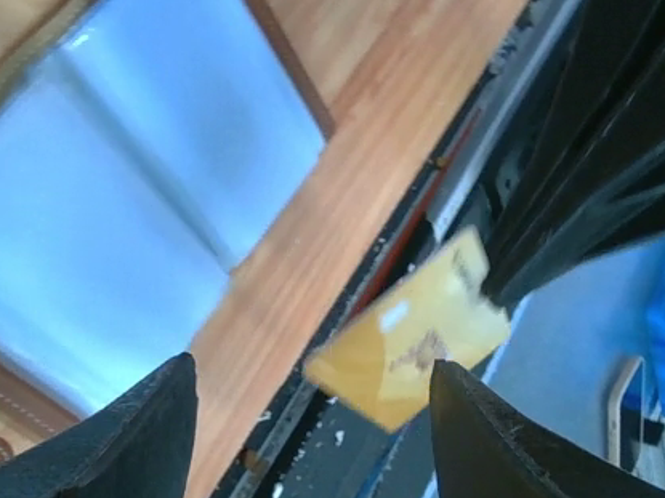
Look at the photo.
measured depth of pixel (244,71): 23 centimetres
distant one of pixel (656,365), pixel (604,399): pixel (656,365)
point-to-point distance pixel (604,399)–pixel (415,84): 44 centimetres
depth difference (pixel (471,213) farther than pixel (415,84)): 6 centimetres
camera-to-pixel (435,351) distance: 18 centimetres
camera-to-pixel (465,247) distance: 18 centimetres
